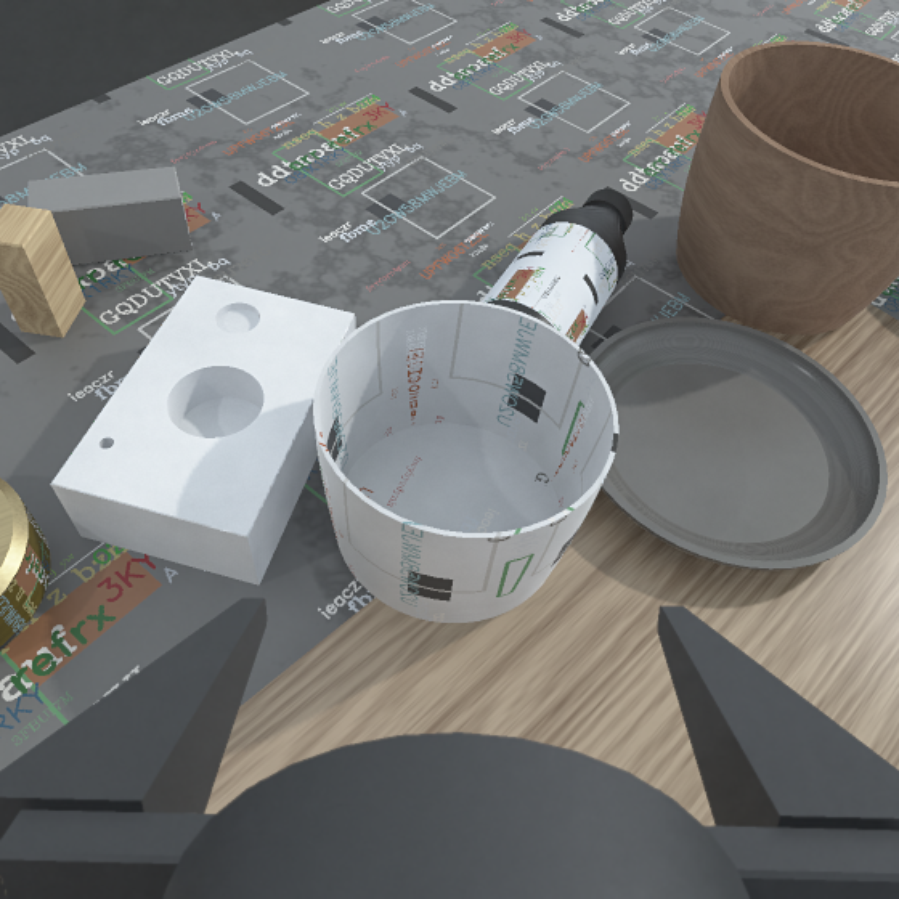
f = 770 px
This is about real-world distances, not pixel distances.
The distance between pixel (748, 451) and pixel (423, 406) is 16.6 centimetres.
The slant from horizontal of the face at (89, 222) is 90 deg.
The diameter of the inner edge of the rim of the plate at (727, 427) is 14.8 centimetres.
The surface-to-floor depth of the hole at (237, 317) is 0.4 centimetres.
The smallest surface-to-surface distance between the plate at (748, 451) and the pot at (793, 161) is 2.0 centimetres.
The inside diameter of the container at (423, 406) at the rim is 11.2 centimetres.
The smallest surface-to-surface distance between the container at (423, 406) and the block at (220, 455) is 1.4 centimetres.
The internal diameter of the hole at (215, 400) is 4.1 centimetres.
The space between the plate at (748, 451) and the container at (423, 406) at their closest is 1.2 centimetres.
